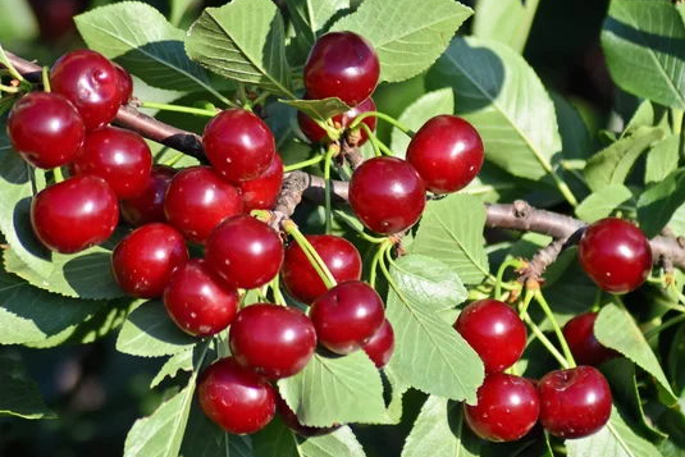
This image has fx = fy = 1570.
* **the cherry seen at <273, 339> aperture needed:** 2.0 cm
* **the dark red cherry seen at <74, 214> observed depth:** 36.2 cm
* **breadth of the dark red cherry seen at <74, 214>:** 2.0 cm
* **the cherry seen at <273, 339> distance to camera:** 35.3 cm
